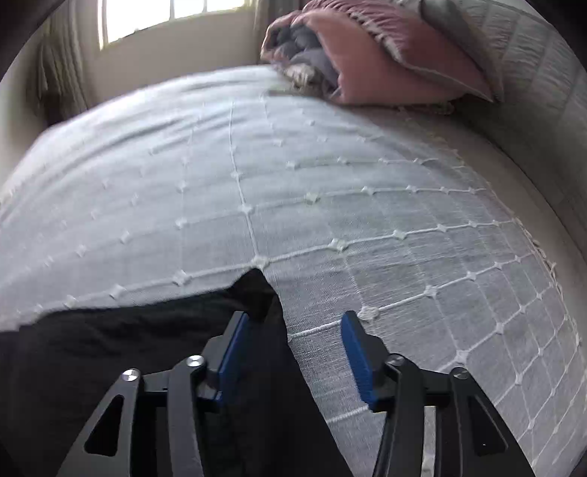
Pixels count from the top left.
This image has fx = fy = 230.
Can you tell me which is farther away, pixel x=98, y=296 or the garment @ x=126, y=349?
pixel x=98, y=296
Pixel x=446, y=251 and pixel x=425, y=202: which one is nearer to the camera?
pixel x=446, y=251
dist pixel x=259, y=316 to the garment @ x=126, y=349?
roughly 122 mm
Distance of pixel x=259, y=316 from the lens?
roughly 170 mm
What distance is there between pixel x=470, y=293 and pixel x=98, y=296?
roughly 387 mm
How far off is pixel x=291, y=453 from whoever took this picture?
roughly 100 mm
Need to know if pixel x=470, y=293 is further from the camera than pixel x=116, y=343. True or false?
true
